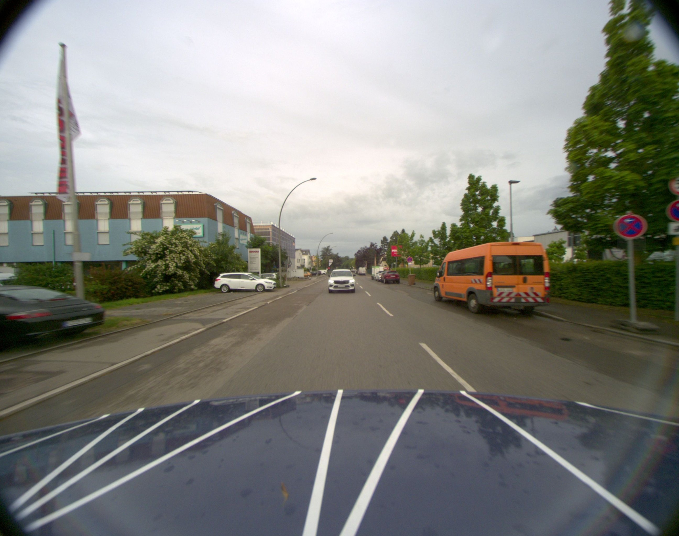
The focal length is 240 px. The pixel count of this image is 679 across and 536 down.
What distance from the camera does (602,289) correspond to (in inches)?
345

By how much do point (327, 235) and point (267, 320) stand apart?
45.7 meters

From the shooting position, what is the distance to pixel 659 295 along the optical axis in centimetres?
723

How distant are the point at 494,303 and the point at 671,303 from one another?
4.86 m

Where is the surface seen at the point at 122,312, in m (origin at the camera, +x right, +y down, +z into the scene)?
(-9.02, 1.75, 9.87)

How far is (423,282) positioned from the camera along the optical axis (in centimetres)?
2788

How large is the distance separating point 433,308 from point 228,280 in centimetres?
1439

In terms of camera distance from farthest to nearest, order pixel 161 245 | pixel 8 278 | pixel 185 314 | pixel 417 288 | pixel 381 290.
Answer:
pixel 8 278, pixel 417 288, pixel 381 290, pixel 161 245, pixel 185 314

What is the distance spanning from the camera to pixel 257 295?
52.1 ft

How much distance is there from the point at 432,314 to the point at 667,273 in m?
6.65

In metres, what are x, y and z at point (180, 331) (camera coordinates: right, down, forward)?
(-4.63, 1.75, 6.89)

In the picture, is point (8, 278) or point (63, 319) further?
point (8, 278)

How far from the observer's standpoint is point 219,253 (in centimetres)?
2073

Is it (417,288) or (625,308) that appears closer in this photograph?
(625,308)

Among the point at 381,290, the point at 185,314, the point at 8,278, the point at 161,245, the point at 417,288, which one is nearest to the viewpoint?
the point at 185,314

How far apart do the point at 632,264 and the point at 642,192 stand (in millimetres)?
2365

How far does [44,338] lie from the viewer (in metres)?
4.76

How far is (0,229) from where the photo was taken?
2781 centimetres

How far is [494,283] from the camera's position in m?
7.75

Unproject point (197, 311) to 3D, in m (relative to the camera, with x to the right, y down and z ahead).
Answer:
(-5.93, 1.69, 9.86)

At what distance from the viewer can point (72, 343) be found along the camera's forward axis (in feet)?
18.3

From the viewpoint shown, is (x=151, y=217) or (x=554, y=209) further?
(x=151, y=217)

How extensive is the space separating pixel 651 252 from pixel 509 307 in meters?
4.58
